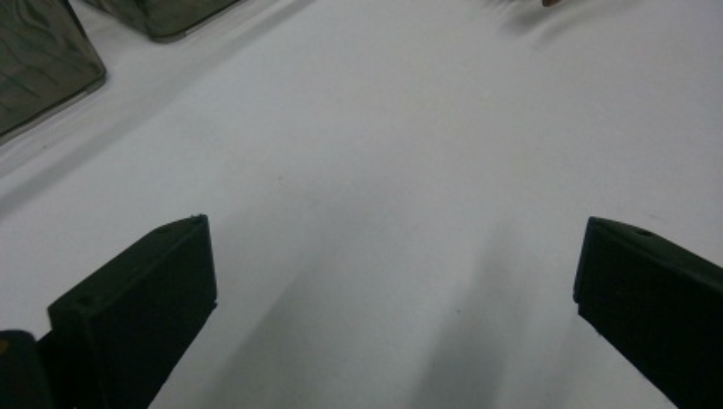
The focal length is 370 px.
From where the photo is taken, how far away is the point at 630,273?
72 millimetres

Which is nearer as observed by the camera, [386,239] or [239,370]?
[239,370]

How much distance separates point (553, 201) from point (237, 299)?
0.13 m

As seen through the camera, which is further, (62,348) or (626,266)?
(626,266)

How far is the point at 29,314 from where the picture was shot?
0.11 meters

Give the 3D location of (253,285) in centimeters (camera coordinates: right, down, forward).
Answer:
(-3.6, 2.7, 12.2)

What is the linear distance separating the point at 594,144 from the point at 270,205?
0.15 m

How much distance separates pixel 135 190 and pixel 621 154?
0.21 meters

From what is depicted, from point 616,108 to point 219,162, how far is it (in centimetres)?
19.3

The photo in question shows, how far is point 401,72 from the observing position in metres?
0.19

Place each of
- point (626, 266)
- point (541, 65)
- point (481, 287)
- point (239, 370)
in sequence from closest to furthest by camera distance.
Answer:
point (626, 266) → point (239, 370) → point (481, 287) → point (541, 65)

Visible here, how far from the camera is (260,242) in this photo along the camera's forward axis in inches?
5.13

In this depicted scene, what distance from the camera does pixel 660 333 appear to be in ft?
0.22

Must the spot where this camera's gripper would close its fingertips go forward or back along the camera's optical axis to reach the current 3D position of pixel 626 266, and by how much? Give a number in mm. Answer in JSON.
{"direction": "back", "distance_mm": 41}

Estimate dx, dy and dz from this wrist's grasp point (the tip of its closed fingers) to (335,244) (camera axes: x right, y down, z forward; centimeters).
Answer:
(-1.9, 0.7, 1.9)

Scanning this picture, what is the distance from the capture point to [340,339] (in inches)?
4.51

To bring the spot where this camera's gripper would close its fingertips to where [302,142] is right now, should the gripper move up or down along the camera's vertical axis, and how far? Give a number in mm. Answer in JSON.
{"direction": "up", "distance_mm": 34}

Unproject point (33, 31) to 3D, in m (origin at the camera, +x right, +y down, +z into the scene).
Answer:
(-0.121, -0.064, 0.136)

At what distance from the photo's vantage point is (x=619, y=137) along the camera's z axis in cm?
17.5

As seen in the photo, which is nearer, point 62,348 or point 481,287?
point 62,348

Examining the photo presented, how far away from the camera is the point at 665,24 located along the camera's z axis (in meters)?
0.24

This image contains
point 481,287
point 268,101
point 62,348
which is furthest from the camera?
point 268,101

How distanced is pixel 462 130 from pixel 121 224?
143mm

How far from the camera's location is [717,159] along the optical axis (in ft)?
0.56

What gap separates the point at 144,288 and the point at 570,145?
0.576 feet

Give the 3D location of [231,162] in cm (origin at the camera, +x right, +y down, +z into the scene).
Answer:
(-5.2, -1.7, 14.8)

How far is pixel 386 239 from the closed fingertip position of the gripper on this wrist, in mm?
22
